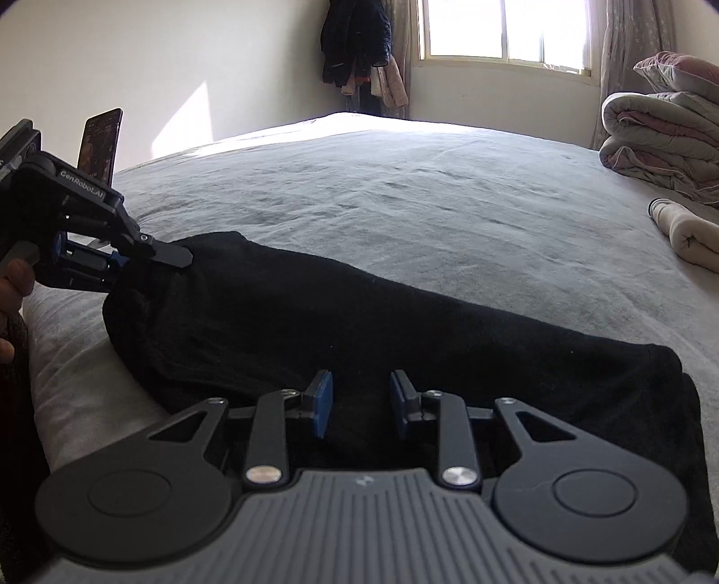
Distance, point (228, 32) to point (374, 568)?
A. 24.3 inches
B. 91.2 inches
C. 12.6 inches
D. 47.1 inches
B. 91.2 inches
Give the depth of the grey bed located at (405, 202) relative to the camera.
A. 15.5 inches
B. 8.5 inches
A. 15.5 inches
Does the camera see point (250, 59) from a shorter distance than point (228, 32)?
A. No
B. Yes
A. No
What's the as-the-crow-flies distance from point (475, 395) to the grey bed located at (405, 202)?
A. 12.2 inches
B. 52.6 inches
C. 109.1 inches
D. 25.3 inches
A. 12.2 inches
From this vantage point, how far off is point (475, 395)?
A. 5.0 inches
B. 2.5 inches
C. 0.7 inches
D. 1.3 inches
A. 5.0 inches
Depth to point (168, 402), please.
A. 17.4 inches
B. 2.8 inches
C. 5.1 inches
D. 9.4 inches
C. 5.1 inches
